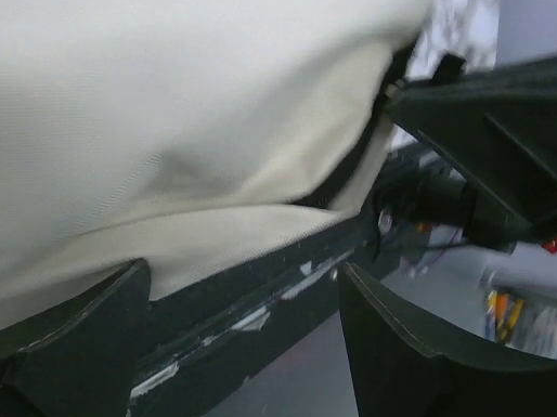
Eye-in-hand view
What distance is the spot at (135, 65) from the camera at? -> 4.4 inches
What's the as-the-crow-flies distance from the spot at (544, 113) to the spot at (535, 78)? -> 0.5 inches
How much distance separates the camera from the spot at (108, 285)? -> 4.6 inches
How far from the spot at (479, 296) is the spot at (68, 65)? -> 33.9 inches
What's the straight distance from the spot at (108, 285) over to the spot at (96, 379)? -> 1.1 inches
Work out how far the spot at (479, 296) is from the camera's viewpoint. -> 32.2 inches
Estimate the camera's range to the spot at (544, 113). -> 6.5 inches
I need the depth offset of the spot at (535, 78) relative to the spot at (68, 65), please. -> 2.4 inches
